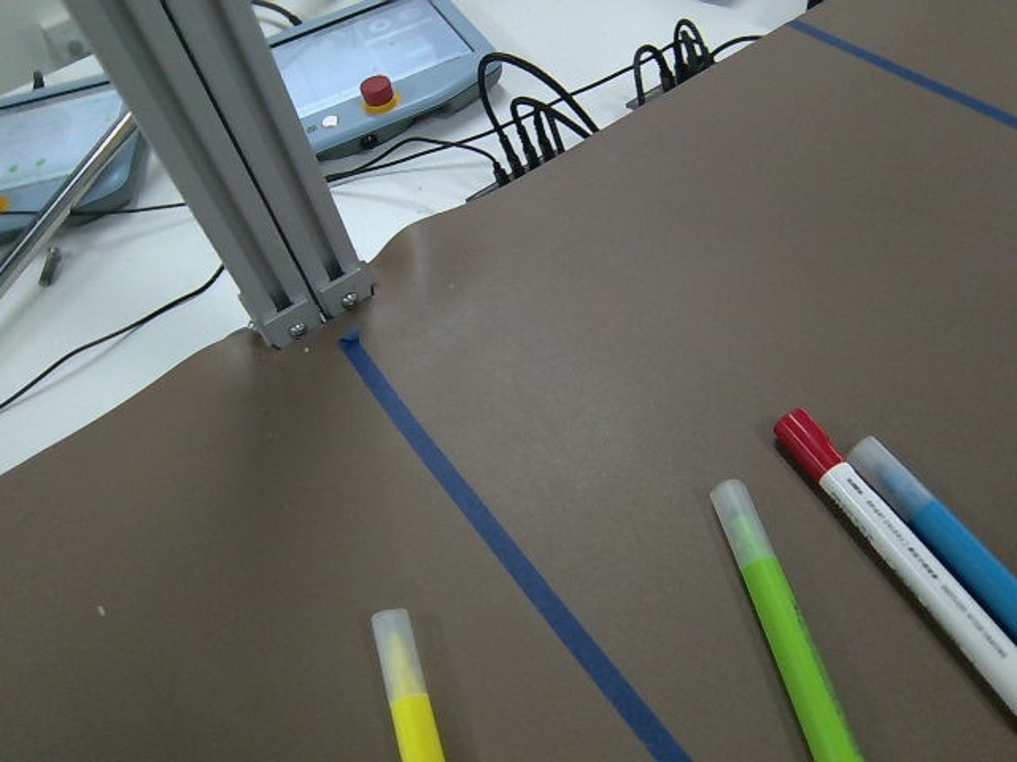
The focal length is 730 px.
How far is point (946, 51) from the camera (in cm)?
49.0
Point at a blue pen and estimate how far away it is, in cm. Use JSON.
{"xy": [990, 583], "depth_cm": 27.5}
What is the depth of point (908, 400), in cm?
33.7
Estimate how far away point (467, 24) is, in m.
0.74
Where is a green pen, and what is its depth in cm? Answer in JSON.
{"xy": [820, 718], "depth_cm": 25.6}
